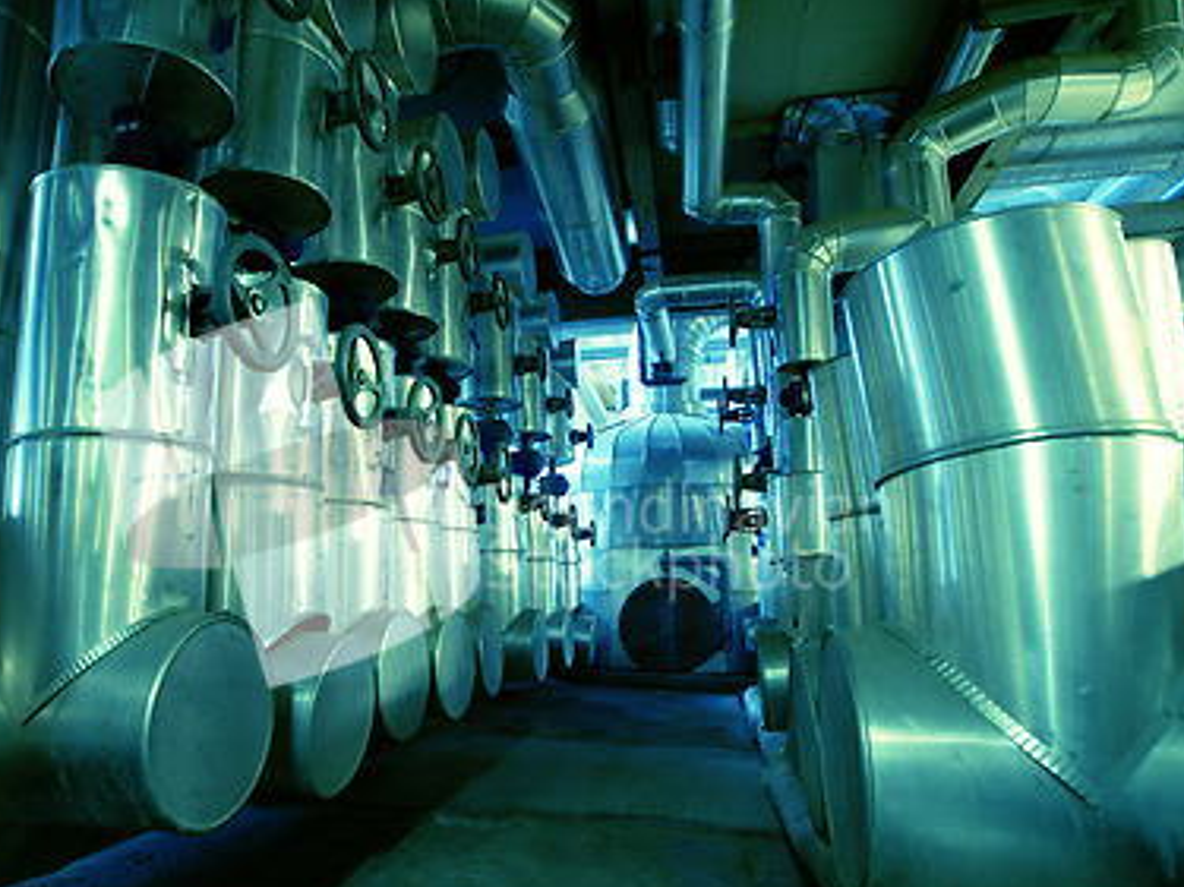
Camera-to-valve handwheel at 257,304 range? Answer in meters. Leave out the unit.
1.71

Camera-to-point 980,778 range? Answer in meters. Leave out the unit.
1.29

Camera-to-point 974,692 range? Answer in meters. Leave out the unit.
1.36

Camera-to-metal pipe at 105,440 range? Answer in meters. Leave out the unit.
1.46

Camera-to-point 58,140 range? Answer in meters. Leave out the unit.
2.04

